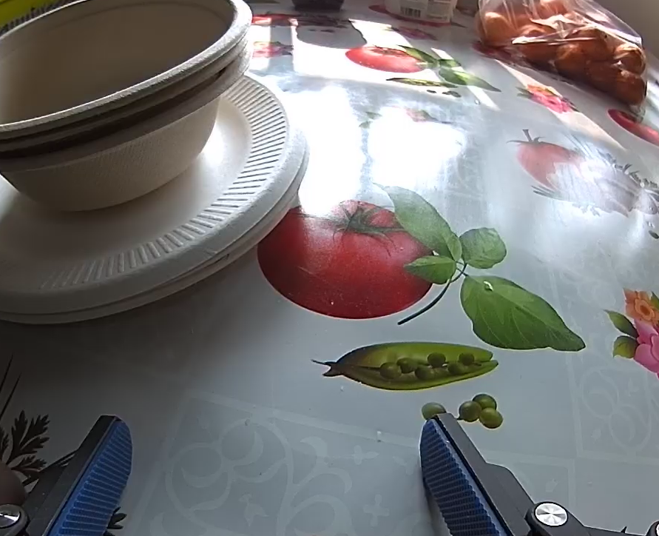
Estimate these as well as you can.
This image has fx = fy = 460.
The depth of pixel (165, 415) is 4.7 inches.
In this image, pixel (485, 203) is behind pixel (16, 328) by roughly 2.9 inches.
Along the camera's viewing axis, pixel (451, 210) is 8.0 inches out.
